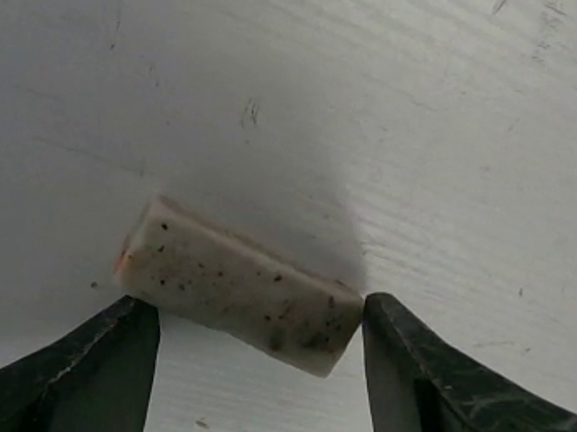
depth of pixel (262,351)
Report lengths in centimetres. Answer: 14.6 cm.
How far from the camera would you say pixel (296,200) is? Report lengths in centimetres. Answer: 14.6 cm.
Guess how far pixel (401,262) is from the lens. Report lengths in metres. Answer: 0.156 m.
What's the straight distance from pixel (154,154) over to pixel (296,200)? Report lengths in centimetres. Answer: 3.2 cm.
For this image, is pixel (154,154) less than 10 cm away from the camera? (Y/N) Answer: N.
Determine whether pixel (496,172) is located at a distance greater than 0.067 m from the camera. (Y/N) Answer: Y.
